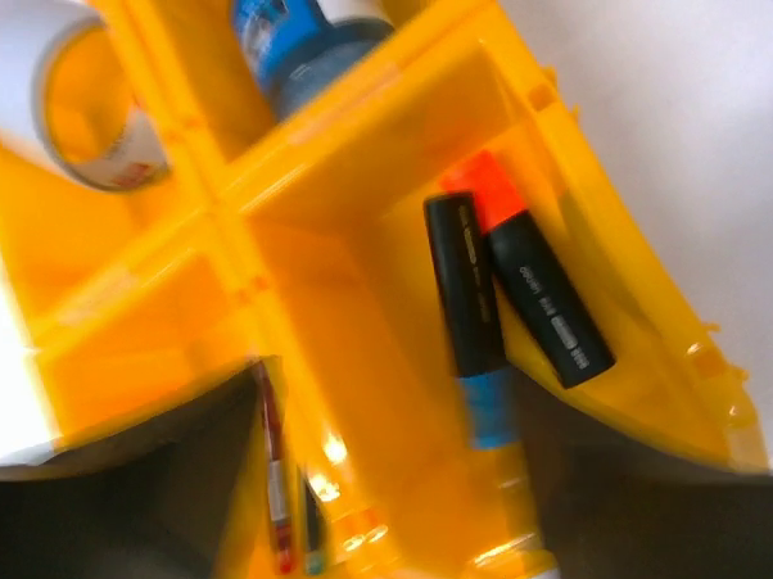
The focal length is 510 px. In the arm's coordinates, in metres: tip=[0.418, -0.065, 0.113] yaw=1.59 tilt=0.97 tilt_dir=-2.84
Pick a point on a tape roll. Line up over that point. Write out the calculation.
Tape roll: at (26, 35)
Spot straight below the gripper: (453, 356)
Gap right in the image ≈ -0.167 m
Gap up in the image ≈ 0.136 m
Image right, in the arm's axes = (cos(yaw), sin(yaw)) = (cos(1.59), sin(1.59)) = (-0.019, 1.000)
Image up, in the arm's axes = (-sin(yaw), cos(yaw)) = (-1.000, -0.019)
Move = gap right × image right + gap up × image up = -0.167 × (-0.019, 1.000) + 0.136 × (-1.000, -0.019) = (-0.133, -0.170) m
Goal = tip + move = (0.418, -0.065) + (-0.133, -0.170) = (0.285, -0.235) m
Length of the move = √((-0.133)² + (-0.170)²) = 0.216 m
Already lined up (within 0.02 m)? 0.216 ≥ 0.02, so no
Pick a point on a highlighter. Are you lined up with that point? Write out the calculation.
Highlighter: at (457, 243)
Spot straight below the gripper: (453, 356)
Gap right in the image ≈ 0.003 m
Gap up in the image ≈ 0.047 m
Image right, in the arm's axes = (cos(yaw), sin(yaw)) = (cos(1.59), sin(1.59)) = (-0.019, 1.000)
Image up, in the arm's axes = (-sin(yaw), cos(yaw)) = (-1.000, -0.019)
Move = gap right × image right + gap up × image up = 0.003 × (-0.019, 1.000) + 0.047 × (-1.000, -0.019) = (-0.047, 0.002) m
Goal = tip + move = (0.418, -0.065) + (-0.047, 0.002) = (0.371, -0.063) m
Length of the move = √((-0.047)² + 0.002²) = 0.047 m
Lined up (within 0.02 m)? 0.047 ≥ 0.02, so no
